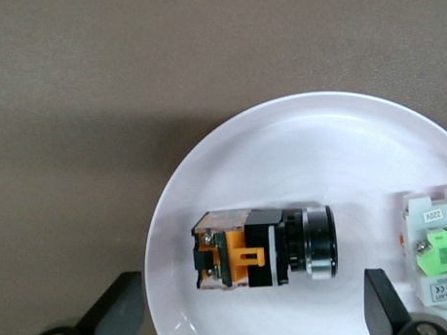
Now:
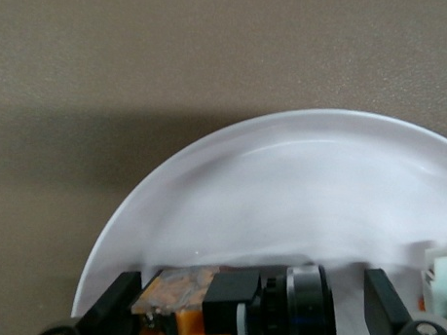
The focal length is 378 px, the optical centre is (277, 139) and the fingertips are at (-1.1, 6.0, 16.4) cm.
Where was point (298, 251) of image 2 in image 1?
[310, 198]
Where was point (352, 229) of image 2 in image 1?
[349, 182]
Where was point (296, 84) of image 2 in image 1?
[309, 74]
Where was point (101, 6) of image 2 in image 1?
[164, 16]
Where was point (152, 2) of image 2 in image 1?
[201, 13]
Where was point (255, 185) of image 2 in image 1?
[277, 149]
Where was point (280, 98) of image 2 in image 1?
[297, 85]
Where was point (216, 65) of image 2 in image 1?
[249, 60]
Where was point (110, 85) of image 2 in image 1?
[170, 76]
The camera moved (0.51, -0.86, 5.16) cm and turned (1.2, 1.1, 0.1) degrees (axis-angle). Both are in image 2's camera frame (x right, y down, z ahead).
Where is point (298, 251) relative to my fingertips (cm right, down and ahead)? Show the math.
Match in image 1: (310, 198)
Lens distortion: small
Corrected for the turn = (310, 198) rotated by (-1.2, -1.1, -0.1) degrees = (303, 206)
Shift in y = 206 - 251 = -45 px
Pixels from centre = 206 - 139 = 67 px
Depth = (focal length × move down - pixels from centre × move ahead) / shift = (378 × (-0.86) - 67 × 5.16) / (-45) = (-325.08 - 345.72) / (-45) = -670.8 / (-45) = 14.9 cm
Right of the camera = (x - centre x) × depth / focal length = (298 - 277) × 14.9 / 378 = 0.8 cm
Down from the camera = (y - centre y) × depth / focal length = (251 - 139) × 14.9 / 378 = 4.4 cm
Offset = (right, down, depth) - fingertips = (0.8, 4.4, 14.9) - (-1.1, 6.0, 16.4) = (1.9, -1.6, -1.5) cm
Between the fingers? maybe
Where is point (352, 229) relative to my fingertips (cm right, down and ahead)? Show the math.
Match in image 1: (349, 182)
Lens distortion: small
Corrected for the turn = (349, 182) rotated by (-1.2, -1.1, -0.1) degrees = (342, 190)
Shift in y = 190 - 229 = -39 px
Pixels from centre = 190 - 139 = 51 px
Depth = (focal length × move down - pixels from centre × move ahead) / shift = (378 × (-0.86) - 51 × 5.16) / (-39) = (-325.08 - 263.16) / (-39) = -588.24 / (-39) = 15.1 cm
Right of the camera = (x - centre x) × depth / focal length = (352 - 277) × 15.1 / 378 = 3.0 cm
Down from the camera = (y - centre y) × depth / focal length = (229 - 139) × 15.1 / 378 = 3.6 cm
Offset = (right, down, depth) - fingertips = (3.0, 3.6, 15.1) - (-1.1, 6.0, 16.4) = (4.1, -2.4, -1.3) cm
Between the fingers? no
